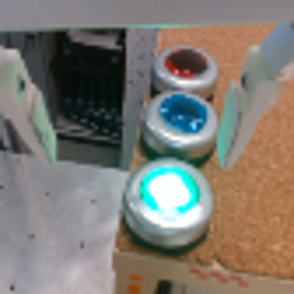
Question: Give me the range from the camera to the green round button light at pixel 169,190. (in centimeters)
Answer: 27.1 cm

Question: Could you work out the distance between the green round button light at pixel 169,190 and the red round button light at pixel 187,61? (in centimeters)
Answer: 16.3 cm

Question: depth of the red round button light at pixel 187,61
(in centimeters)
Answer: 37.8 cm

